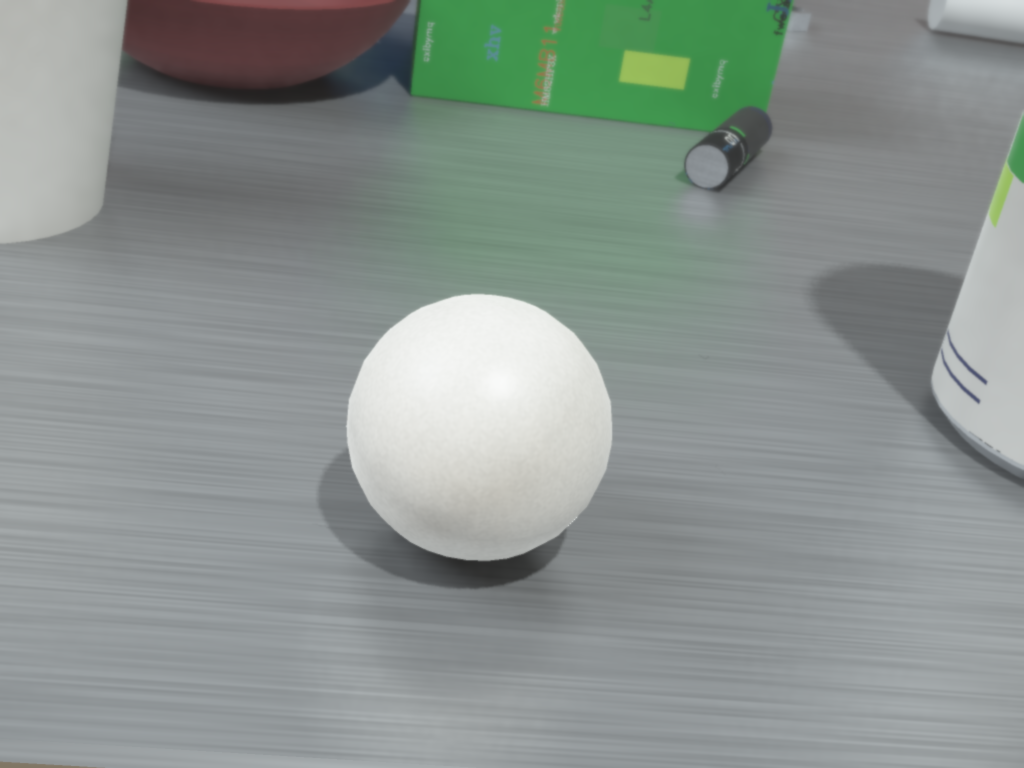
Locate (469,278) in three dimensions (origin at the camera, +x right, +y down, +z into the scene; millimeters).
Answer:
(-10, -25, 309)

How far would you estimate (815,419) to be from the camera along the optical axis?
0.896ft

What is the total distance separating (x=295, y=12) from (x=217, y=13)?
2.2cm

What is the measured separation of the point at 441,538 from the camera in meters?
0.197

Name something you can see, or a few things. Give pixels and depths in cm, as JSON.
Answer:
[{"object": "battery", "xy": [727, 148], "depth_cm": 38.3}]

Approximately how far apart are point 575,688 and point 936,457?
11.3 cm

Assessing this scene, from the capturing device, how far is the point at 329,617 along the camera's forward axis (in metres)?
0.197

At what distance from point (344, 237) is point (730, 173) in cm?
12.7

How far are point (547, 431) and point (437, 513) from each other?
21 millimetres

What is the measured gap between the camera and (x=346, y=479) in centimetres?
22.9

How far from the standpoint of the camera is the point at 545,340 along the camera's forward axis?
19.7cm

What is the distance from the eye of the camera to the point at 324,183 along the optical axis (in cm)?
34.8

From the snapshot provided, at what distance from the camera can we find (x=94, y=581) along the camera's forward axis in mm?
196

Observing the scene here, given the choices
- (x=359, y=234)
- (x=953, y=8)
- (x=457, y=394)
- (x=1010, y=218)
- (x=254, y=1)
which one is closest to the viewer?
(x=457, y=394)

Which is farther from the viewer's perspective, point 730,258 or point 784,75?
point 784,75

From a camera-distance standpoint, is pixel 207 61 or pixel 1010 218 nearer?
pixel 1010 218

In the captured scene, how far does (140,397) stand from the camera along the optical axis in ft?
0.796

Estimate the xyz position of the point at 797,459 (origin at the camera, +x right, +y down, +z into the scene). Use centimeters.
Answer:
(5.7, 1.5, 25.8)
